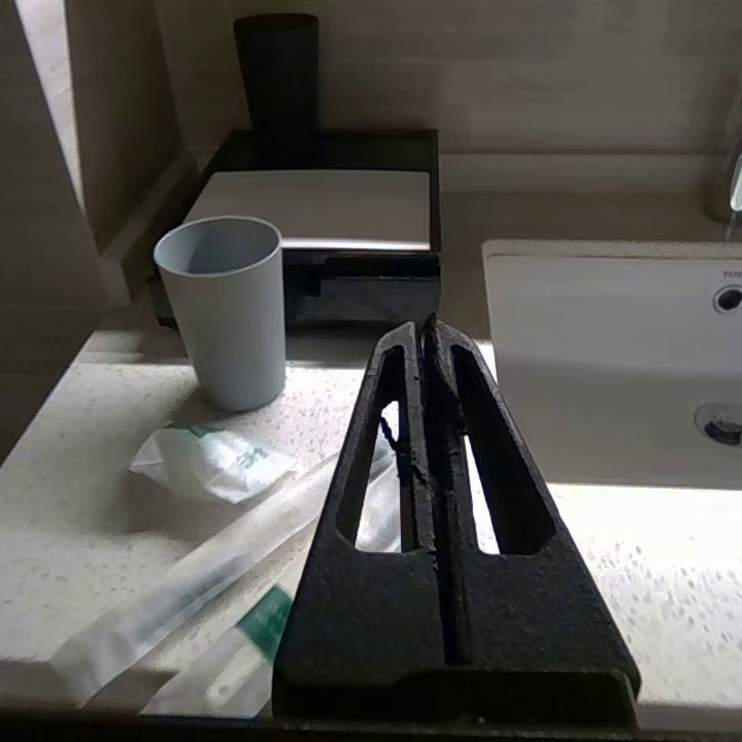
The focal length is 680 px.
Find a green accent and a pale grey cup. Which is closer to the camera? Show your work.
Green accent: pixel (264, 619), depth ≈ 32.6 cm
Pale grey cup: pixel (217, 254), depth ≈ 44.0 cm
Compare the depths: 32.6 < 44.0
Closer: green accent
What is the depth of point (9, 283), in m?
0.55
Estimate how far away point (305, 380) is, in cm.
47.8
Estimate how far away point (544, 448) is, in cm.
58.3
